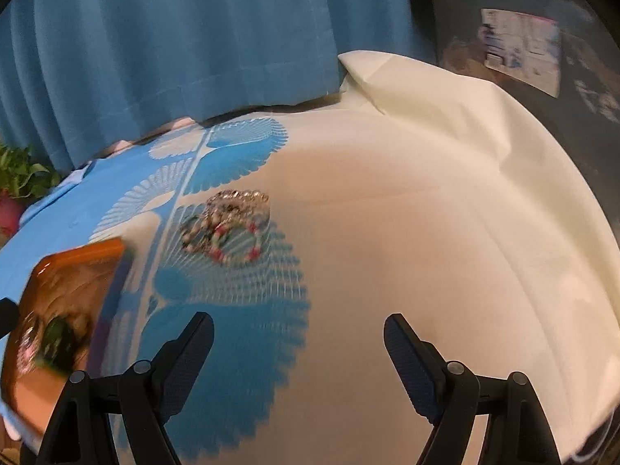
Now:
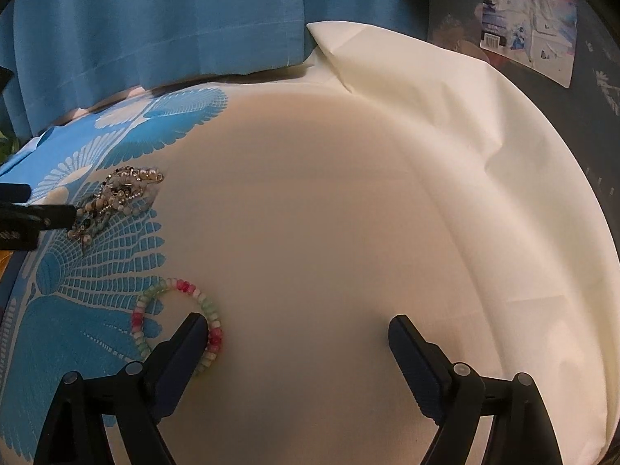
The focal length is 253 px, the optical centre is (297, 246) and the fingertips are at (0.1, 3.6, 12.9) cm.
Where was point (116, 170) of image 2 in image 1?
[219, 194]
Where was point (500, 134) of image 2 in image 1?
[508, 141]
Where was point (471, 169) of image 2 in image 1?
[489, 173]
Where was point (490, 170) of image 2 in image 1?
[504, 172]
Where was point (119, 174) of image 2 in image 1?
[222, 197]
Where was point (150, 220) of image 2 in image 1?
[273, 231]
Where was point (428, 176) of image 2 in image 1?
[459, 182]
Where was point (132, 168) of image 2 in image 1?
[236, 191]
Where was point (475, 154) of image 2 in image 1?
[491, 160]
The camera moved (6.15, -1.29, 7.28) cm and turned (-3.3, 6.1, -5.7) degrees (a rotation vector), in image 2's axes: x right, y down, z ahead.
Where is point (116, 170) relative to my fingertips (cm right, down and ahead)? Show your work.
Match in image 1: (219, 194)
Lens distortion: too large to triangulate
Depth ~ 19.5 cm
Right of the camera ~ -18.0 cm
Down from the camera ~ -7.5 cm
From the fingertips = (right, down, depth) - fingertips = (-18.0, -7.5, 19.5) - (0.1, 3.6, 12.9) = (-18.1, -11.1, 6.6) cm
Between the fingers? no
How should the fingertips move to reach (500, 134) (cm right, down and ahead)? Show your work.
Match in image 1: (508, 141)
Lens distortion: too large to triangulate
Depth ~ 18.1 cm
Right of the camera ~ 21.3 cm
Down from the camera ~ -11.9 cm
From the fingertips = (right, down, depth) - fingertips = (21.3, -11.9, 18.1) - (0.1, 3.6, 12.9) = (21.2, -15.5, 5.2) cm
Between the fingers? no
